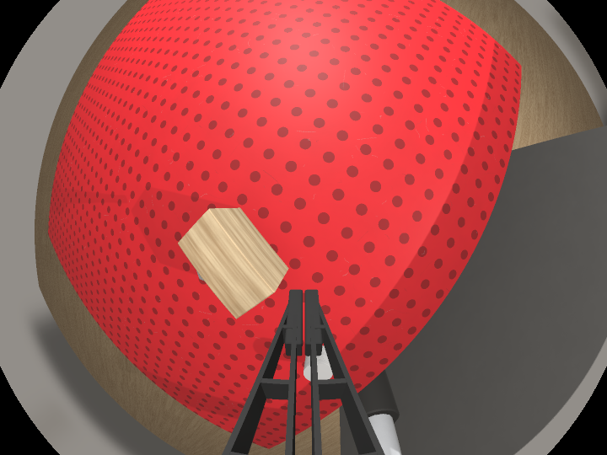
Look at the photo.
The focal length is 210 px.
Operator: What about the cylinder @ (321, 366), within 8 cm of the jaw tips?
Robot: no
Operator: State the lateral offset of the block @ (233, 259) with respect to the gripper tips. In centimeters, please.
Robot: Should be 6.2 cm to the left.
Operator: How far does the TCP still need to travel forward to reach the level of the block @ (233, 259), in centimeters?
Robot: 6.8 cm along the approach axis.
Operator: Determine if point (149, 238) is positioned left of the end effector.
Robot: yes
Operator: How far is point (149, 238) in front of your fingers, counting only the gripper's forward direction, in centimeters?
Robot: About 16.0 cm.
Operator: Would point (339, 329) remain out ahead of the end effector after it moves 20 cm forward?
Robot: no
Operator: Which way, and how far, should the hand shift sideways to be centered on point (196, 352), in centimeters?
Robot: That's 19.0 cm to the left.
Operator: Is moving up or moving down in the wrist cam view what aims the gripper at point (339, 329)?
Robot: Shift down.
